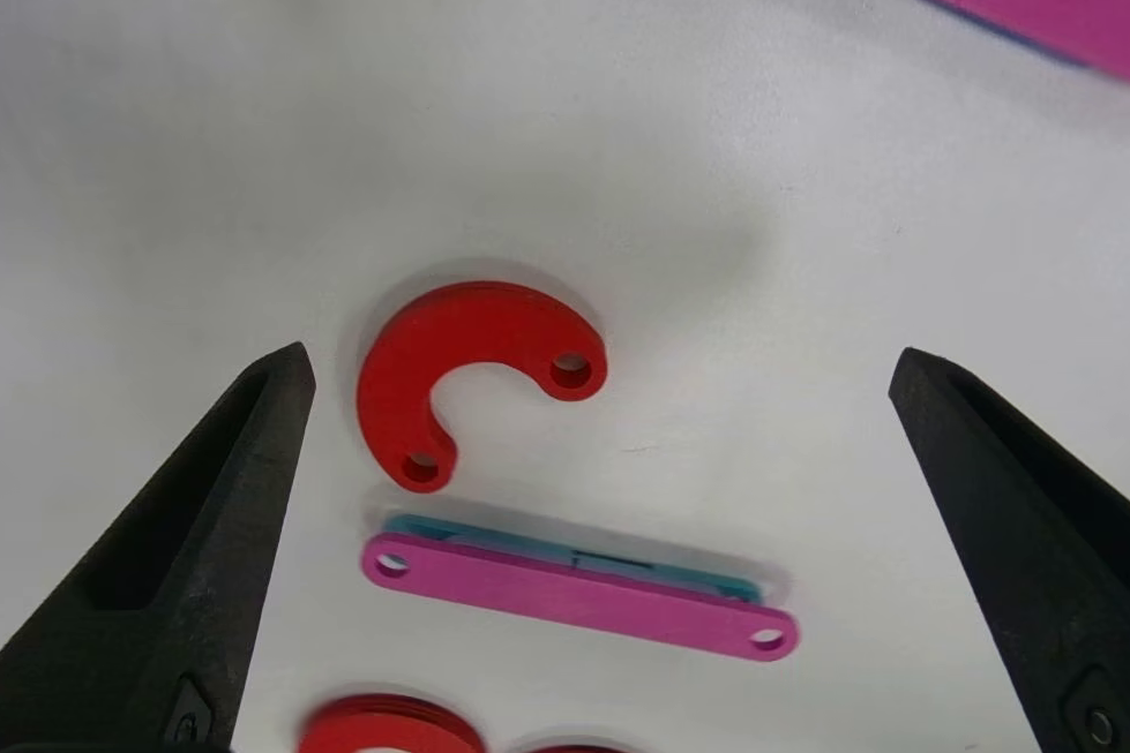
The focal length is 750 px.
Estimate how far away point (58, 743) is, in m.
0.061
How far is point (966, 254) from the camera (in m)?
0.169
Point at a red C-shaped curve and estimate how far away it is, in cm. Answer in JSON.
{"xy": [479, 321], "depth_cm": 17.9}
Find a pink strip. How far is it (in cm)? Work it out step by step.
Position in the image: (463, 574)
Edge pixels: (362, 554), (797, 641)
Size in pixels = √((797 - 362)² + (641 - 554)²) = 444 px
Actual size ≈ 13.1 cm
Depth = focal length × actual size / size in pixels = 750 × 13.1 / 444 = 22.1 cm
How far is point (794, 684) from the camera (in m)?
0.250
